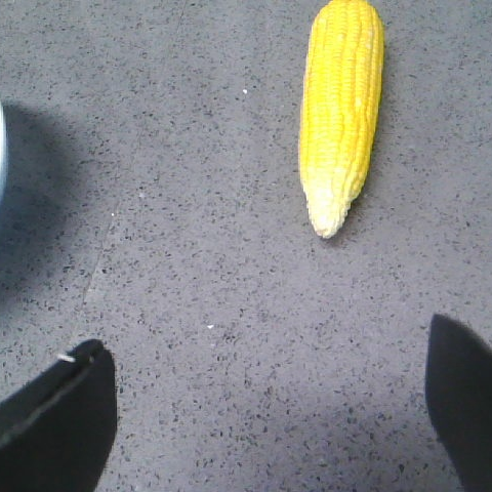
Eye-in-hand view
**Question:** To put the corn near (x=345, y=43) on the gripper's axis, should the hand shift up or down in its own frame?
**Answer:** up

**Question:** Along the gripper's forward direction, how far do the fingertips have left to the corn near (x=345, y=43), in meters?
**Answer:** 0.250

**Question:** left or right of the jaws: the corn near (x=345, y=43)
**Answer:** right

